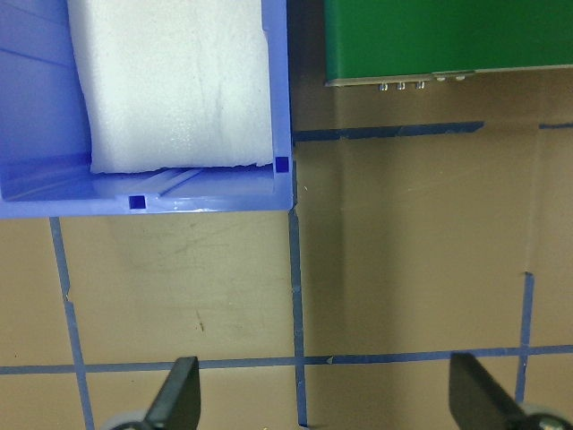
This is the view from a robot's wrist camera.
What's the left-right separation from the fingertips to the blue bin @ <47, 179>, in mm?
left by 199

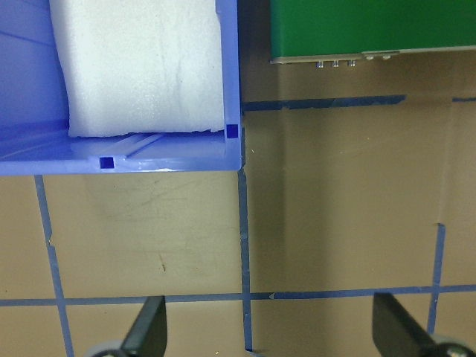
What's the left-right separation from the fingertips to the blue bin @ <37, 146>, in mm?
left by 197

